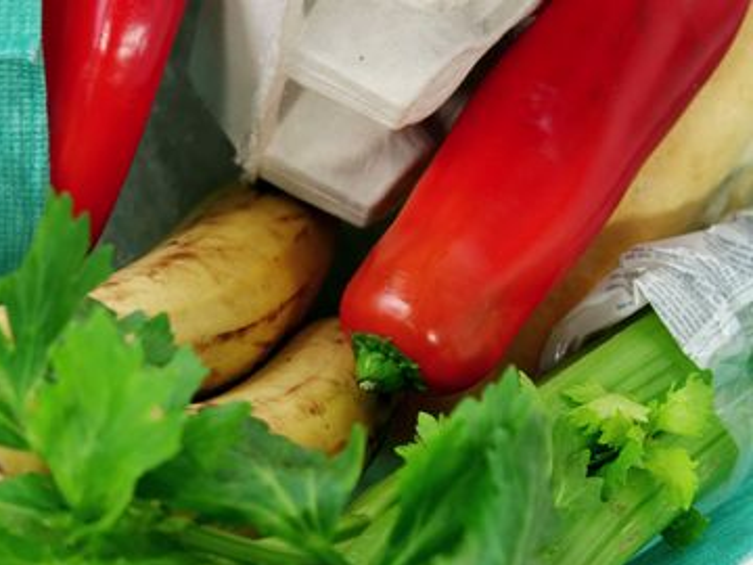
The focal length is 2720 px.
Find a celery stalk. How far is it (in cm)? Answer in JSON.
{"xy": [605, 522], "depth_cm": 76.6}
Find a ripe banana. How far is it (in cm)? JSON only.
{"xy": [178, 279], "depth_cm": 80.7}
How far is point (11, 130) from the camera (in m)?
0.79
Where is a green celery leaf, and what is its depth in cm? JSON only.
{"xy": [488, 543], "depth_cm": 62.8}
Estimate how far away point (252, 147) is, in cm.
84.1
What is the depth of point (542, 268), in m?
0.80
